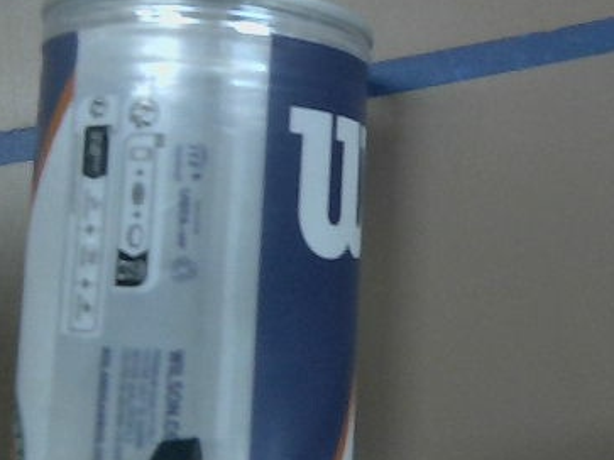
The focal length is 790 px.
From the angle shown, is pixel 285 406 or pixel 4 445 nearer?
pixel 285 406

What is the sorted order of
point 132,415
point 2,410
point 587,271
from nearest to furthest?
point 132,415 < point 587,271 < point 2,410

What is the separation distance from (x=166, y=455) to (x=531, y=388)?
0.353 ft

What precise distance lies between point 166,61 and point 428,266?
0.098 meters

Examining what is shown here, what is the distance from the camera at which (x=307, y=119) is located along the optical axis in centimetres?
15.3

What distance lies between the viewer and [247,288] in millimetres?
149

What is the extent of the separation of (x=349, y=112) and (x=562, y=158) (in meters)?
0.076

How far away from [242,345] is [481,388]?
88mm

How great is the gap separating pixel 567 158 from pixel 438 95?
39 millimetres

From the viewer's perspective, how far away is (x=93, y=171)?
14.7 centimetres

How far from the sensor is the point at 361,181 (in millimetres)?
173

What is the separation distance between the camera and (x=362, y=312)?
215 mm

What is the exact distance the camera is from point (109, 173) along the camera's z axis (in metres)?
0.147

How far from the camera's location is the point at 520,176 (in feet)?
0.687

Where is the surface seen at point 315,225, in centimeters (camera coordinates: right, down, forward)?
(0.2, -0.1, 15.6)

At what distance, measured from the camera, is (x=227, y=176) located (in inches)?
5.79

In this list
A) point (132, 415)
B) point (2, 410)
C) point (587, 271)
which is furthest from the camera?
point (2, 410)

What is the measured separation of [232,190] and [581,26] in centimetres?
11.7

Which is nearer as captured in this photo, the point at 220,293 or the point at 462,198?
the point at 220,293

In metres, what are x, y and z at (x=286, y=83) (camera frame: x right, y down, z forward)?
(-0.004, -0.028, 0.150)

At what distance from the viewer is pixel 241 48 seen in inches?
5.77

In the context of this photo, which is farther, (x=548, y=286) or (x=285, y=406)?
(x=548, y=286)

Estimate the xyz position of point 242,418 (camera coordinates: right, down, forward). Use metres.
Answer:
(-0.012, 0.035, 0.151)
